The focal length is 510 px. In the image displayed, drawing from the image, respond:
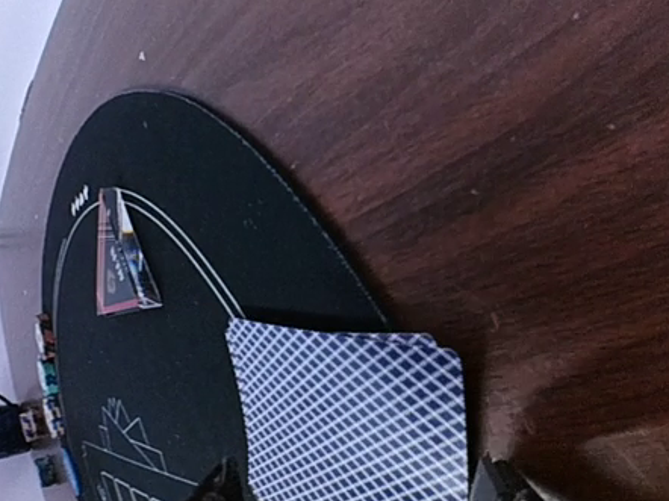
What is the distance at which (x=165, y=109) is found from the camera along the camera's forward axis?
190 mm

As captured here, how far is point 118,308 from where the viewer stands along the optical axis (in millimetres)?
225

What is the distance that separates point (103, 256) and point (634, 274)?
22.8 centimetres

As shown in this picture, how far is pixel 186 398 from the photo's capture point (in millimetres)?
200

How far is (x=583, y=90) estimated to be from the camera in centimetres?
8.0

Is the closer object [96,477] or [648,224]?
[648,224]

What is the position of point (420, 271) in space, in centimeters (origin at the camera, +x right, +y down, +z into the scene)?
(1.9, 0.5, 11.1)

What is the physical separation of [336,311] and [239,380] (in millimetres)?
57

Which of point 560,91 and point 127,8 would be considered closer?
point 560,91

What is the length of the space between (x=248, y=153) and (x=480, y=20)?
81mm

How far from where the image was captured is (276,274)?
0.145 metres

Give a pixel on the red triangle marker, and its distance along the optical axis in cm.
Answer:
[121,256], 21.5 cm

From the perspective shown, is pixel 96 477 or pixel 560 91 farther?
pixel 96 477

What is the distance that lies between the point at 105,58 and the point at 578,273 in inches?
10.52

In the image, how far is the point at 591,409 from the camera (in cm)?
8.4

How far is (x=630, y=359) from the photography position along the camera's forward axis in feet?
0.257

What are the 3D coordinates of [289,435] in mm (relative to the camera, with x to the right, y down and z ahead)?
(-13, 55, 147)

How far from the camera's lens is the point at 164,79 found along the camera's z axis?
0.196 metres
